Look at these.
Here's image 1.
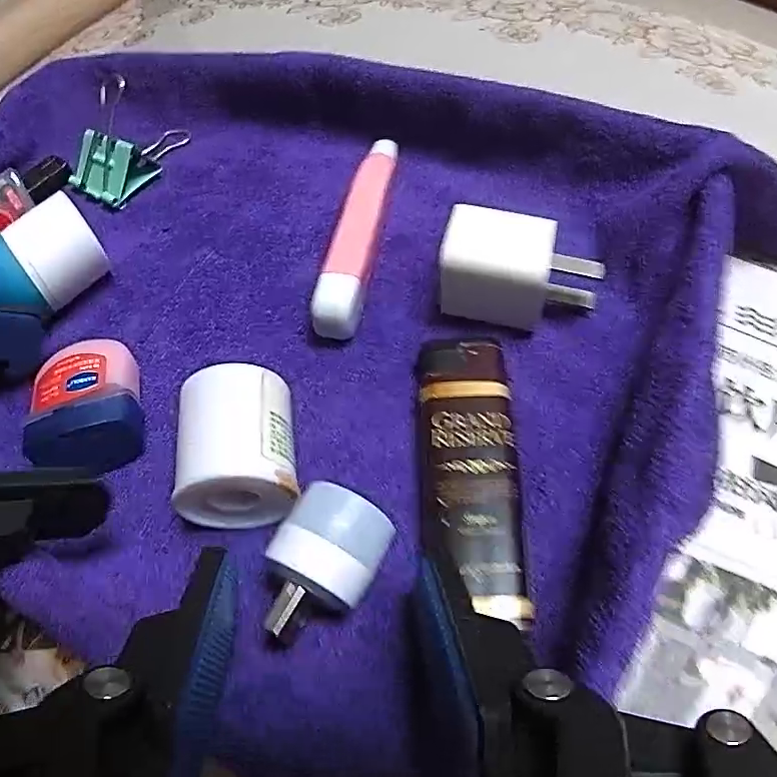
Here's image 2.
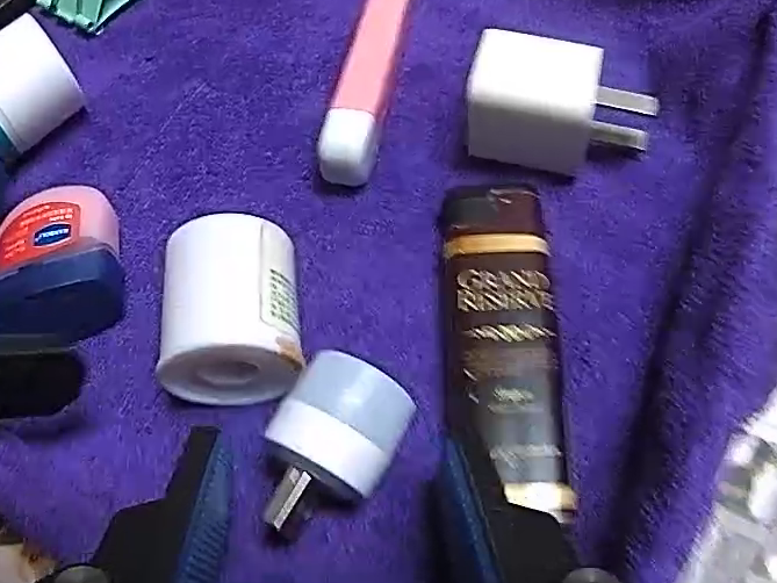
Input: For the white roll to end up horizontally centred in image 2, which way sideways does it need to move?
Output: right
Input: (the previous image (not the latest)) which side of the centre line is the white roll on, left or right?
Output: left
